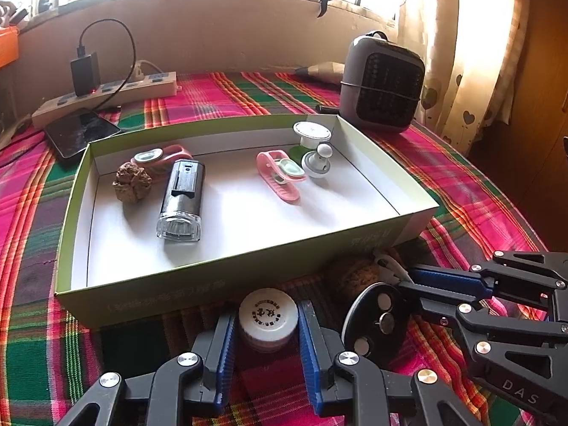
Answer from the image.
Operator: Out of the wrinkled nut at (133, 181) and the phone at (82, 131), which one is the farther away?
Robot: phone
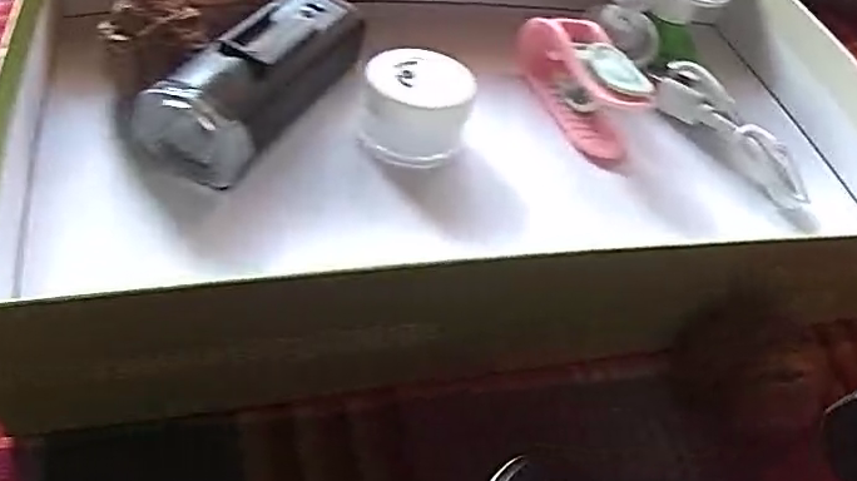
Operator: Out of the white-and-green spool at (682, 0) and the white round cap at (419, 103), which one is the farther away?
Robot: white-and-green spool
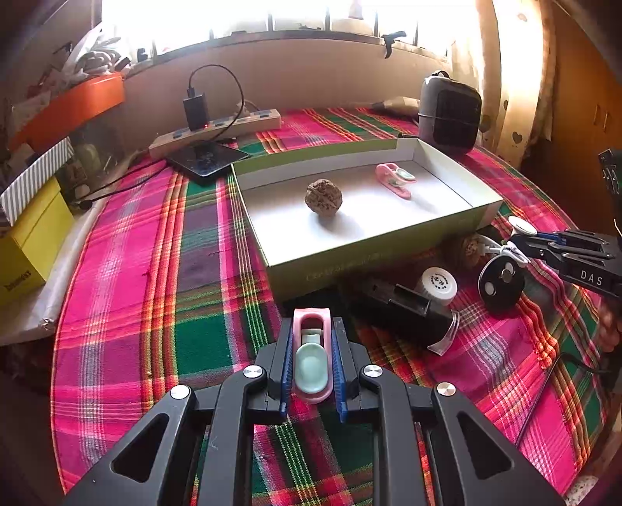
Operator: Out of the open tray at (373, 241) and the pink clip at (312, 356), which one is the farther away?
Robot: open tray
